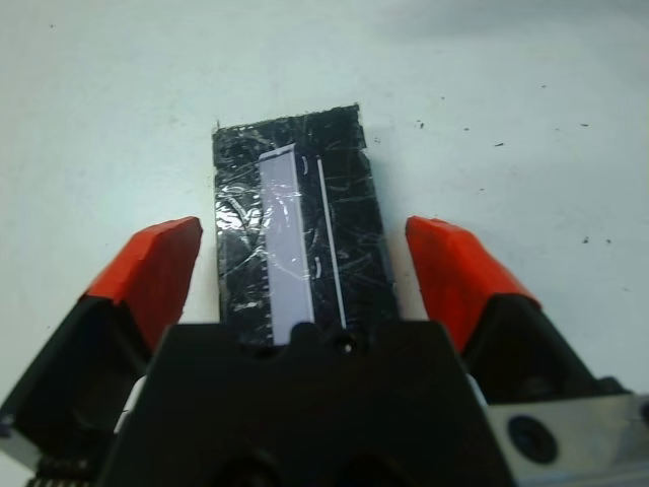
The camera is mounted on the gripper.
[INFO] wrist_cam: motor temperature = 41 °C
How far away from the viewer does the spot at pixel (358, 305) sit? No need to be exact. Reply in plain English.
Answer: Roughly 4 inches from the viewpoint.
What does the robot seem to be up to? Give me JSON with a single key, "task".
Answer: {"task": "lining up the gripper around a dark, shiny rectangular object, apparently to pick it up"}
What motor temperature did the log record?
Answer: The log recorded a motor temperature of 41 °C.
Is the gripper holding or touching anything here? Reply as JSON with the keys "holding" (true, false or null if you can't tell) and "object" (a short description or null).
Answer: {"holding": false, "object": null}
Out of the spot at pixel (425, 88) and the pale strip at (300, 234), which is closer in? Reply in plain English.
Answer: Looks like the pale strip at (300, 234).
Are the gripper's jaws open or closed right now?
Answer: The gripper is open, with a wide gap between its two fingers.
